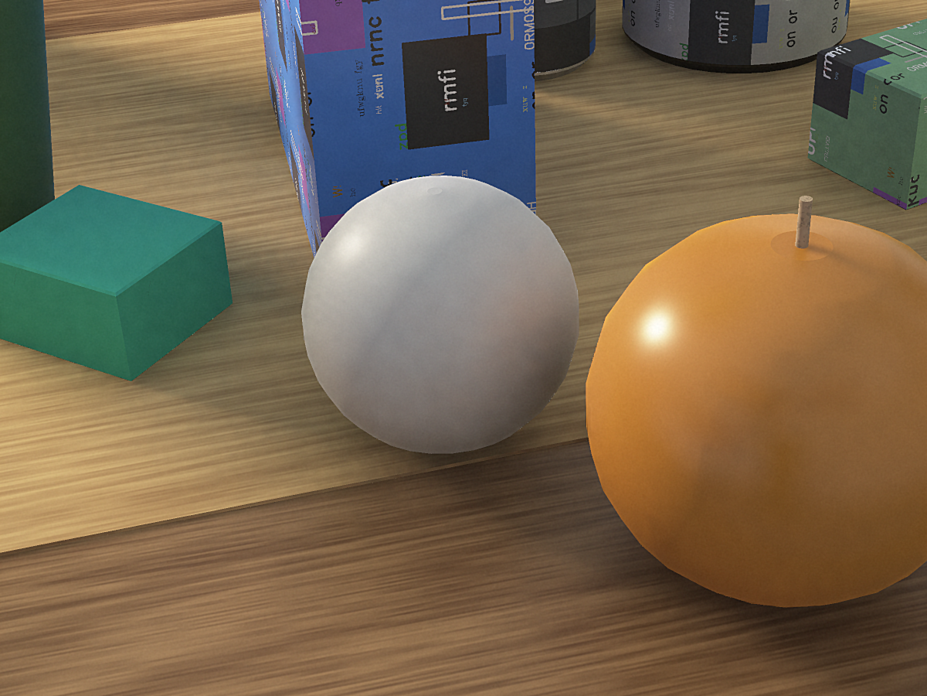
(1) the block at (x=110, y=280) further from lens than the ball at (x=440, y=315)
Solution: yep
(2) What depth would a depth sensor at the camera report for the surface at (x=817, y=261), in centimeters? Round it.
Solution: 30 centimeters
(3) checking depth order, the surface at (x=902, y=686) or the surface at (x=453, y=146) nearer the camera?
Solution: the surface at (x=902, y=686)
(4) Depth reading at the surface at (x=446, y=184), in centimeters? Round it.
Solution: 35 centimeters
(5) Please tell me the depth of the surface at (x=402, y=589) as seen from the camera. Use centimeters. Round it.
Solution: 34 centimeters
